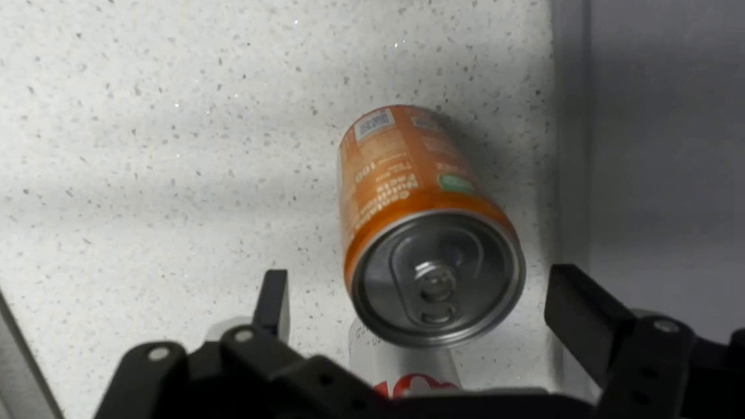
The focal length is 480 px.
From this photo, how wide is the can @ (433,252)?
Approx. 1.8 in
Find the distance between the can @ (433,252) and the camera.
Approx. 5.7 in
